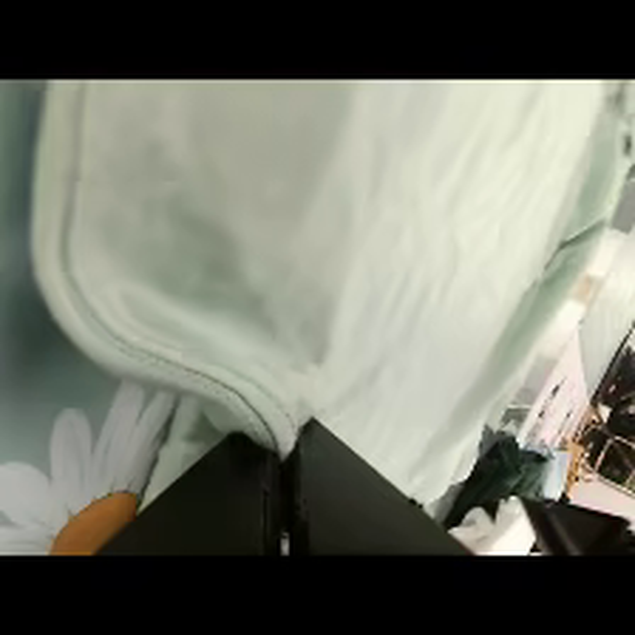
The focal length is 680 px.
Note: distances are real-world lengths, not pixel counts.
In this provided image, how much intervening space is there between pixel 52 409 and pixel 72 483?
0.032 m

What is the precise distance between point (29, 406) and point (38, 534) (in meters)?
0.049

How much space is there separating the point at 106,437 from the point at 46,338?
0.048 metres

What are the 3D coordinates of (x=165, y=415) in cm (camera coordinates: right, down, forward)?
(-4.3, 2.9, 22.7)

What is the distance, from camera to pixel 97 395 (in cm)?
19.6

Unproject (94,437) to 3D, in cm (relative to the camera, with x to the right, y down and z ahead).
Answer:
(-6.0, 3.3, 20.4)

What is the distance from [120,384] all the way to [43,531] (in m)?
0.050

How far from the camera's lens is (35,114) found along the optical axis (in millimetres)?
145

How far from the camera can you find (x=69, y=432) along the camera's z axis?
194mm

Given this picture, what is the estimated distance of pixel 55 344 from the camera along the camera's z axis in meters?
0.174

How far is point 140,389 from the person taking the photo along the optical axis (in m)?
0.211

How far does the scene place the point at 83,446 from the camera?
0.201 meters

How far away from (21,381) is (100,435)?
0.041 meters

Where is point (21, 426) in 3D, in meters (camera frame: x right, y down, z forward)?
(-0.072, 0.026, 0.177)

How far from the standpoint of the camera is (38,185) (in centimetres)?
15.4

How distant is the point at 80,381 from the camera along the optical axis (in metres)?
0.188

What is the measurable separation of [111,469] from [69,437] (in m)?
0.027

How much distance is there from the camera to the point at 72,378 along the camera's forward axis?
0.605 feet
